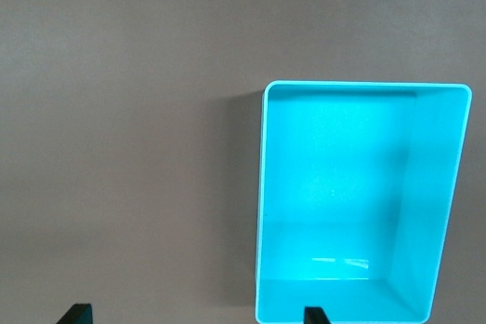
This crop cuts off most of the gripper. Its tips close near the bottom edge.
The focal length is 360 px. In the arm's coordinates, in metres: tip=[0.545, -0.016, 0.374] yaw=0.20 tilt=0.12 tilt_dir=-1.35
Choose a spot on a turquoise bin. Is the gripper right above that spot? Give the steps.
Turquoise bin: pixel (360, 157)
Going straight down, the gripper lands at: (214, 163)
Gap right in the image ≈ 0.214 m
Gap up in the image ≈ 0.005 m
Image right, in the arm's axes = (cos(yaw), sin(yaw)) = (cos(0.20), sin(0.20)) = (0.980, 0.199)
Image up, in the arm's axes = (-sin(yaw), cos(yaw)) = (-0.199, 0.980)
Move = gap right × image right + gap up × image up = 0.214 × (0.980, 0.199) + 0.005 × (-0.199, 0.980) = (0.209, 0.047) m
Goal = tip + move = (0.545, -0.016) + (0.209, 0.047) = (0.754, 0.031) m
Length of the move = √(0.209² + 0.047²) = 0.214 m
Lined up (within 0.02 m)? 0.214 ≥ 0.02, so no
